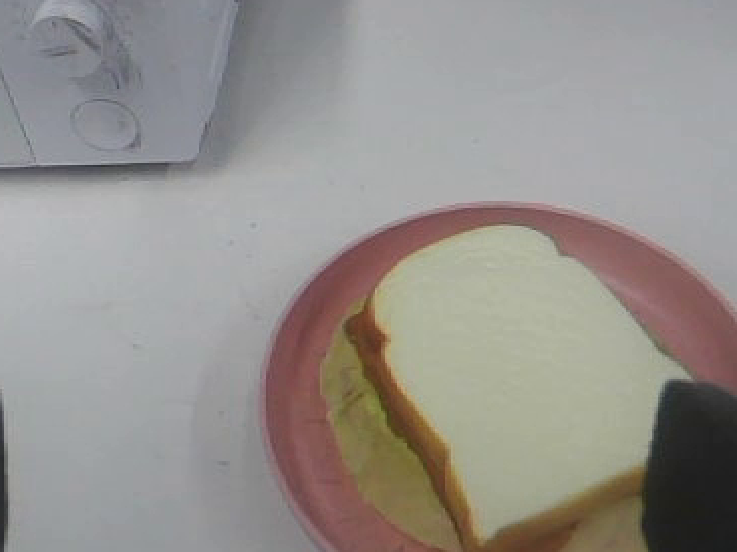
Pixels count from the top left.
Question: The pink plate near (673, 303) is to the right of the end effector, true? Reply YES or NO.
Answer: YES

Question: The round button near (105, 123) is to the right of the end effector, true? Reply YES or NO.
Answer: NO

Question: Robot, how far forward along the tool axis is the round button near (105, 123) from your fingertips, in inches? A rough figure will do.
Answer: approx. 17 inches

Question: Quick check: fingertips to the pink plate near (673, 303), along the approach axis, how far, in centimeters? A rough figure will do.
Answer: approx. 31 centimeters

